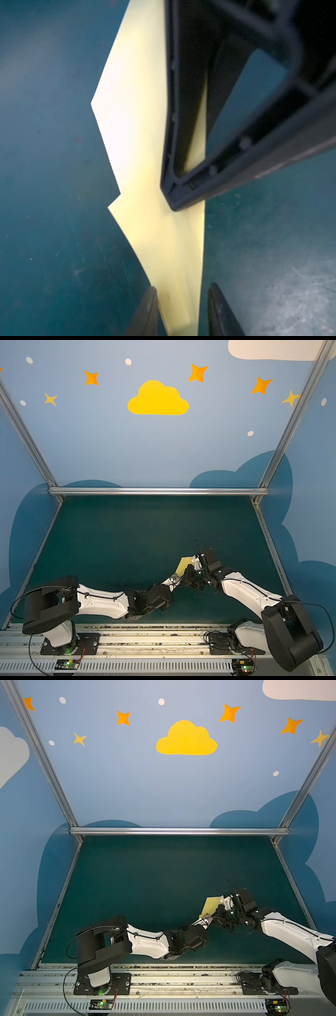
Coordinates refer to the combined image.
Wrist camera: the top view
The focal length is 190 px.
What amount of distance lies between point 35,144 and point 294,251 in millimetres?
240

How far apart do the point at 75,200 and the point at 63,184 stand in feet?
0.07

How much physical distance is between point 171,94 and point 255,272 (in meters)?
0.11

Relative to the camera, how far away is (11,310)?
0.14m

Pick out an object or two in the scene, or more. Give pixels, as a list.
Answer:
- plane (136,116)

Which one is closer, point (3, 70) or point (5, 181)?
point (5, 181)

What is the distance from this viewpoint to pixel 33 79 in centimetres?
24.1

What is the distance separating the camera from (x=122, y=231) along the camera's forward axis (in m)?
0.14

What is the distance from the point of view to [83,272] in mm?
139

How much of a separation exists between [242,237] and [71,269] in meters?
0.12

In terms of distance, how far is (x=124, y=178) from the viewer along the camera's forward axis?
0.509 feet

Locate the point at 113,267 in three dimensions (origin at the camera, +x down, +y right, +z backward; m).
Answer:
(0.066, -0.038, -0.134)

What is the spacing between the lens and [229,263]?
0.373 feet

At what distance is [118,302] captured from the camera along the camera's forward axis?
12.5 cm

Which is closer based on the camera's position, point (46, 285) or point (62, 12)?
point (46, 285)

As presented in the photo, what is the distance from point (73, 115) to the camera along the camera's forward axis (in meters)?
0.20

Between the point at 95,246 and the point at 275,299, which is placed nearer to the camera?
the point at 275,299

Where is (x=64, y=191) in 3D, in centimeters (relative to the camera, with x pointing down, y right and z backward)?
(1.9, -8.9, -17.0)
